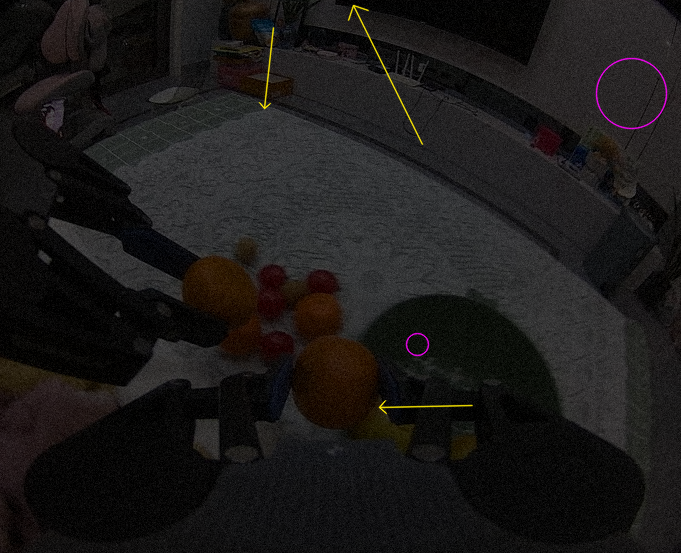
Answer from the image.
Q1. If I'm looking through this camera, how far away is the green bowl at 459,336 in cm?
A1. 28.5 centimeters

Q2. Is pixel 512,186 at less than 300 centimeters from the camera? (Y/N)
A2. Y

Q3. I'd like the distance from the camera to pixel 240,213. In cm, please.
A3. 40.4 centimeters

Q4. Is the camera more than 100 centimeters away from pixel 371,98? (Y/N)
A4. Y

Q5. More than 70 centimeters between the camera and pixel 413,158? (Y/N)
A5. Y

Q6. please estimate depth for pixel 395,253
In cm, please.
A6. 40.6 centimeters

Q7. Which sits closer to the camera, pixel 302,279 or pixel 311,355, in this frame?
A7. pixel 311,355

